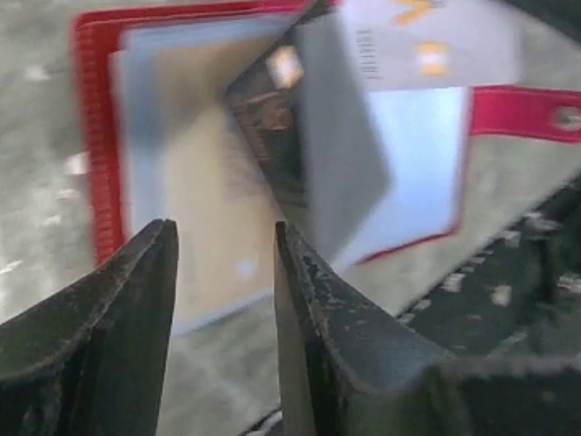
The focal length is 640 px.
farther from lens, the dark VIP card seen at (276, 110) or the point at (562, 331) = point at (562, 331)
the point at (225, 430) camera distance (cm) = 25.6
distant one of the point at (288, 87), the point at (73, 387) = point at (288, 87)
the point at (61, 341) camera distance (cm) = 8.0
